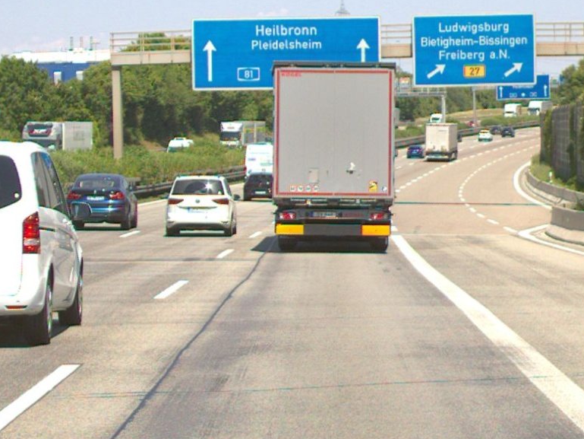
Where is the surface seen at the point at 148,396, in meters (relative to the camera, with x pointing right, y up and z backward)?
(-1.00, -1.22, -18.22)

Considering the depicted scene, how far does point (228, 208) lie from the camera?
67268mm

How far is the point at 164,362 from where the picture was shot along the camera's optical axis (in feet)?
70.9

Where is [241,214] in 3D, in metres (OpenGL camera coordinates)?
(-1.29, 0.13, -67.43)

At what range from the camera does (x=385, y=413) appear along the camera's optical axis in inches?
664

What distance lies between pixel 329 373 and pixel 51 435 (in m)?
5.14

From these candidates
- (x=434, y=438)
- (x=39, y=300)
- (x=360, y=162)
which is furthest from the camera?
(x=360, y=162)

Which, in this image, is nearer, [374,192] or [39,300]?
[39,300]

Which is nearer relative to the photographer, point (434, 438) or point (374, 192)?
point (434, 438)

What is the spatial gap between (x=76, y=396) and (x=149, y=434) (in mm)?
2731

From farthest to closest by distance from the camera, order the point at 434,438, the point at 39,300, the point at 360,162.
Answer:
1. the point at 360,162
2. the point at 39,300
3. the point at 434,438

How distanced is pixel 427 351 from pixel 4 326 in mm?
3668

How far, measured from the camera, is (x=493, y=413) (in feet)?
55.4

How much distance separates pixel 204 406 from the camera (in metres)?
17.7

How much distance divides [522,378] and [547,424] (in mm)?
3541

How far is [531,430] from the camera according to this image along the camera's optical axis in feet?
52.6

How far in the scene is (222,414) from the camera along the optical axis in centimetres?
1688

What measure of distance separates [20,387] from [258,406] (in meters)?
2.23

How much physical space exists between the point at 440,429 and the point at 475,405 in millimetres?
1612

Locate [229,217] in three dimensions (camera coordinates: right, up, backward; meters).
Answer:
(-1.61, 0.05, -67.35)

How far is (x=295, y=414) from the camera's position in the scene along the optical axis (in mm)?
16846

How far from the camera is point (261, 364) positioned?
2144 centimetres
